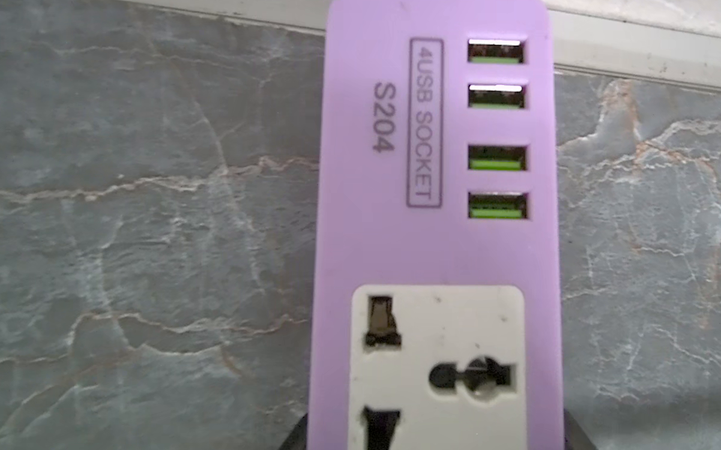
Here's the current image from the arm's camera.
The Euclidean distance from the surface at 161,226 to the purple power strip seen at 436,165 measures seven centimetres.
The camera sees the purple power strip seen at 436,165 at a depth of eight centimetres.
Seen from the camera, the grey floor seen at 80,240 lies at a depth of eleven centimetres.
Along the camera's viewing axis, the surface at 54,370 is eleven centimetres out.
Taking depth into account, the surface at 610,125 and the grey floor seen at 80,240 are fourteen centimetres apart.
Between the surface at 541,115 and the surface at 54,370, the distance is twelve centimetres.
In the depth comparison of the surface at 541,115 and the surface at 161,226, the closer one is the surface at 541,115.
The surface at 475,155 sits eight centimetres from the camera.
